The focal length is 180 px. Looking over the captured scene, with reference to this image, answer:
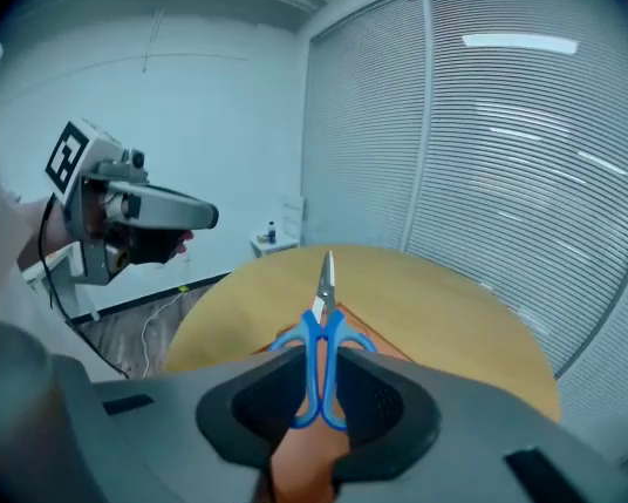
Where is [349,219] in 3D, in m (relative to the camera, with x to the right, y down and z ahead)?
(0.258, -0.233, 1.264)

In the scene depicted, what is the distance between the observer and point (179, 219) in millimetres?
140

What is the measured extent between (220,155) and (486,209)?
6.307ft

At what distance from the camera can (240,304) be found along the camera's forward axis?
1.427 feet

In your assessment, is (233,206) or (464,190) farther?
(233,206)

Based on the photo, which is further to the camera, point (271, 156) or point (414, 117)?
point (271, 156)

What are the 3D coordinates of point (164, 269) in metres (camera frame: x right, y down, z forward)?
(-1.442, 0.147, 1.439)

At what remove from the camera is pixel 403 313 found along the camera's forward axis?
0.415 meters

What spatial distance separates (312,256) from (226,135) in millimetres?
1470

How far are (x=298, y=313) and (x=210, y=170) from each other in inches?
63.11

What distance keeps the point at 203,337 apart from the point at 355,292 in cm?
40.8

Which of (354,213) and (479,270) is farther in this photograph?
(354,213)

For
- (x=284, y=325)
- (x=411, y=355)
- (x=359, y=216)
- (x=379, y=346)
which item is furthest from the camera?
(x=359, y=216)

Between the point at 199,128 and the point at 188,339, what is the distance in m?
1.694

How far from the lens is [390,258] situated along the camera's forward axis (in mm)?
739

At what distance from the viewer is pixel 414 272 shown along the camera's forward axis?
629 mm

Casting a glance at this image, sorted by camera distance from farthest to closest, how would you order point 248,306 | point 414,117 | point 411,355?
point 414,117 > point 248,306 > point 411,355

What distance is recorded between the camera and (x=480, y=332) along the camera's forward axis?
329mm

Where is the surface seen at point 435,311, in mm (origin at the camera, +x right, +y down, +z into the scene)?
(342, 167, 418)

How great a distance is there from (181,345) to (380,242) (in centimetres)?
109.1

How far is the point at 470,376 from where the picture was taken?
0.228 metres

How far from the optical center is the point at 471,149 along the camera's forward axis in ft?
1.824

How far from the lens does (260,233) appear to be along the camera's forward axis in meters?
1.920
